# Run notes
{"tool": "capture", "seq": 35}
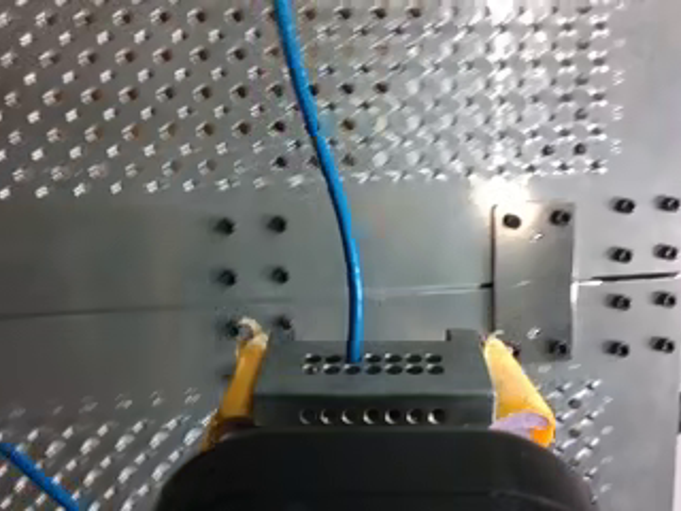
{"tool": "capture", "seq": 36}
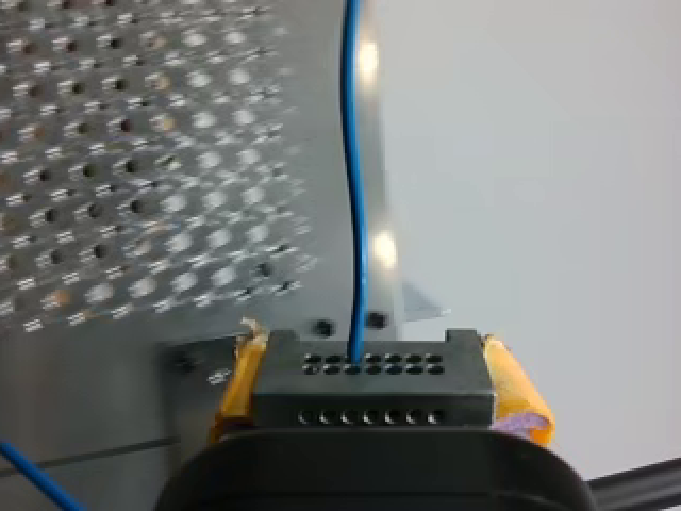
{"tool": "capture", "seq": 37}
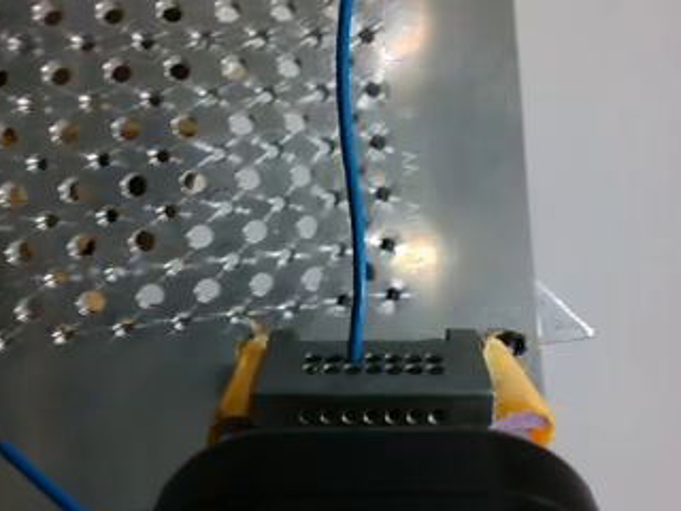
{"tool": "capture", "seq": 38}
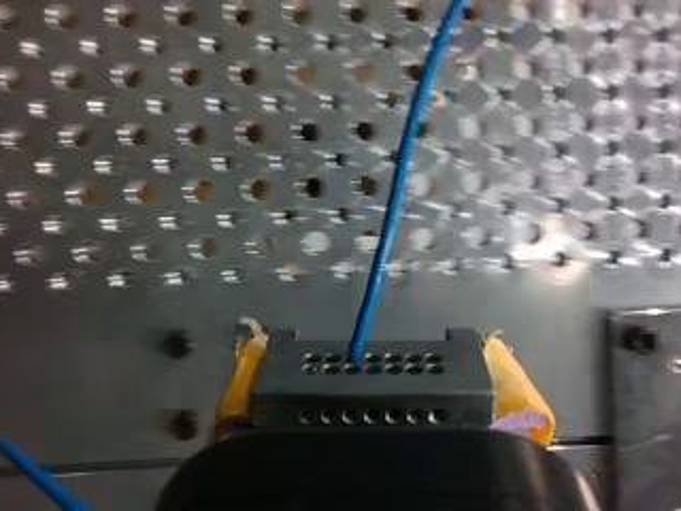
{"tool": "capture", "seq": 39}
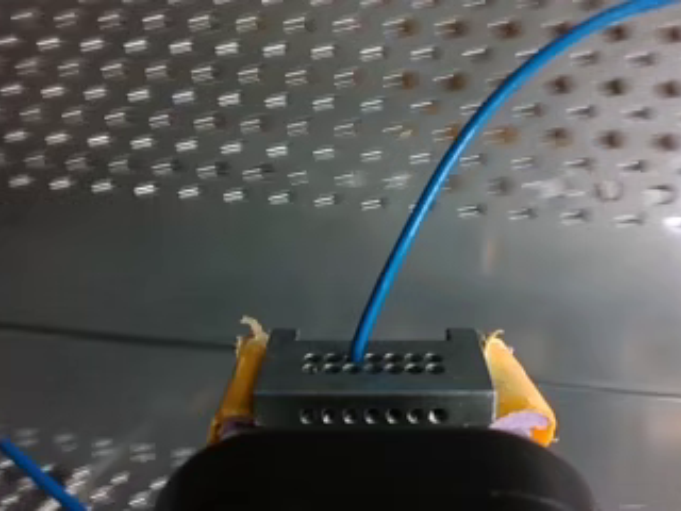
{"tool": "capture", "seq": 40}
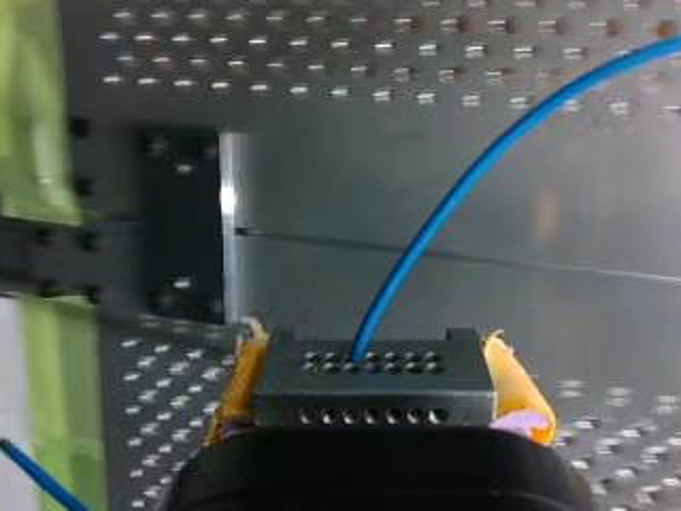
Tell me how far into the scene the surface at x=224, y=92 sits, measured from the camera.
31.0 centimetres
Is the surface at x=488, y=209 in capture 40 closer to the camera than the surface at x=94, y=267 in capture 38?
no
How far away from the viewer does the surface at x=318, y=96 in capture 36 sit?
34.0 centimetres
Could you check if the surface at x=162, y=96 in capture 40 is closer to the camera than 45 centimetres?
yes
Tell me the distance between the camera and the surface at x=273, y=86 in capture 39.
26.6 centimetres
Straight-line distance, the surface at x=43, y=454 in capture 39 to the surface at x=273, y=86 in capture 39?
20.8 centimetres
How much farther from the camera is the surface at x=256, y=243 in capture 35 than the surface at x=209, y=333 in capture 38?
14.3 centimetres
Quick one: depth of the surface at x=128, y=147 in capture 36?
32.3 centimetres
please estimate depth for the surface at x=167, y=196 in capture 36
32.7 centimetres
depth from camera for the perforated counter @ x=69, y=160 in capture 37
22.7 centimetres
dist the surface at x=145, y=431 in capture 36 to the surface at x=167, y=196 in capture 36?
11.9 centimetres
